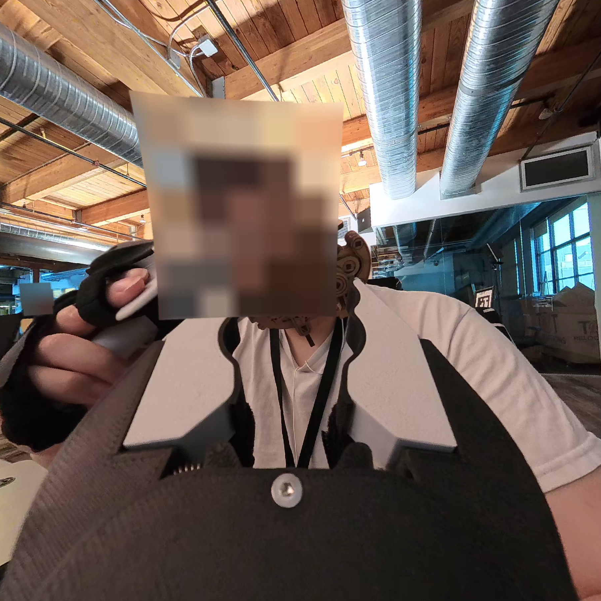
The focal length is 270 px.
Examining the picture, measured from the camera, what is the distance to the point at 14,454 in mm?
2054

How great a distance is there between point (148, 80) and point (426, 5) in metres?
2.234

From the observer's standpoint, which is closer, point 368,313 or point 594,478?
point 368,313

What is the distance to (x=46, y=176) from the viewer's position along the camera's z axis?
13.474 feet

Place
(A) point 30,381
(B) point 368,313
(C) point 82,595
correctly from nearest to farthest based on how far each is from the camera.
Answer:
(C) point 82,595
(B) point 368,313
(A) point 30,381

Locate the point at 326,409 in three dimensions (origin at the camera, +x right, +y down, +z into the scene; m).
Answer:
(0.037, 0.154, 0.370)

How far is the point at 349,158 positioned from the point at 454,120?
1786 millimetres

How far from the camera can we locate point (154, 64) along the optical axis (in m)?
2.177

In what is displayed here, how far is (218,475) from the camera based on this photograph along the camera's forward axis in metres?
0.052

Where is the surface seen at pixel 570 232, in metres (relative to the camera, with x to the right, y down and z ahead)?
(4.146, -1.023, 4.187)

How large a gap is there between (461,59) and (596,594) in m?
4.004

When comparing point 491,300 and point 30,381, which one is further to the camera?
point 491,300

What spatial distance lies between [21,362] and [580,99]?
534.3 centimetres

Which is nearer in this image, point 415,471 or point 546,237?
point 415,471

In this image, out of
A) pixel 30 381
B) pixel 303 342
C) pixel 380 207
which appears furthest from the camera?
pixel 380 207

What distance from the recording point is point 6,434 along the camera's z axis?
0.415ft

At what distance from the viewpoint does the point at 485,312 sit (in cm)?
59.5

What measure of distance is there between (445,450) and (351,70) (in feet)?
12.219

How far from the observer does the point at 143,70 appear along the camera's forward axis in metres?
2.094

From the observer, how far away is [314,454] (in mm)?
359

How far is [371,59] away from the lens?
199.0 cm

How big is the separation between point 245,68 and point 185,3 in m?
0.669

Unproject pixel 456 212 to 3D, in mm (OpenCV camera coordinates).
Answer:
(2370, -1323, 4130)
